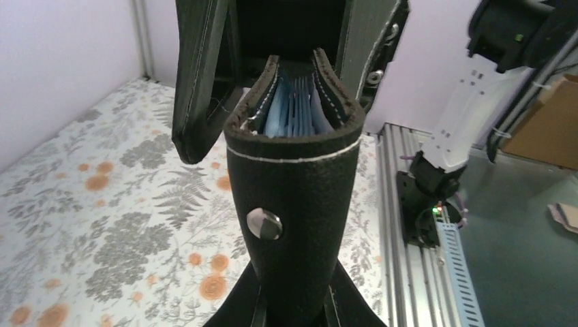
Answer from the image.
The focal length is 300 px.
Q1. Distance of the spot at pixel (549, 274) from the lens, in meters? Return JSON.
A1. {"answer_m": 0.559}

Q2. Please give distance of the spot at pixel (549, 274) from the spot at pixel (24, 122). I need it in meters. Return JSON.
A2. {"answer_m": 1.043}

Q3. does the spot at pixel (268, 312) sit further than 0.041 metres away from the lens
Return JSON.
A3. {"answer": true}

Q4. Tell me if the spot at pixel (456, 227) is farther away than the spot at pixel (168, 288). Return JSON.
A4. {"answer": true}

